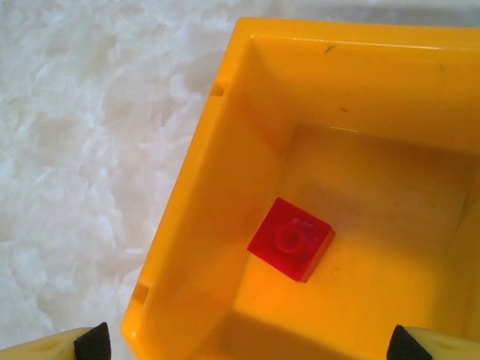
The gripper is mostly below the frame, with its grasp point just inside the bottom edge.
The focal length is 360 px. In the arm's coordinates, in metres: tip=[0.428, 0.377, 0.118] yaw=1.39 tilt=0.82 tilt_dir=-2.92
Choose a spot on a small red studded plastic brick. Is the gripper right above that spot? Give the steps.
Small red studded plastic brick: pixel (292, 239)
Going straight down, the gripper lands at: (322, 330)
Error right in the image ≈ -0.008 m
Error up in the image ≈ 0.045 m
Image right, in the arm's axes = (cos(yaw), sin(yaw)) = (cos(1.39), sin(1.39)) = (0.180, 0.984)
Image up, in the arm's axes = (-sin(yaw), cos(yaw)) = (-0.984, 0.180)
Move = error right × image right + error up × image up = -0.008 × (0.180, 0.984) + 0.045 × (-0.984, 0.180) = (-0.046, 0.000) m
New position = tip + move = (0.428, 0.377) + (-0.046, 0.000) = (0.382, 0.377) m
Distance to move = √((-0.046)² + 0.000²) = 0.046 m
Lined up (within 0.02 m)? 0.046 ≥ 0.02, so no
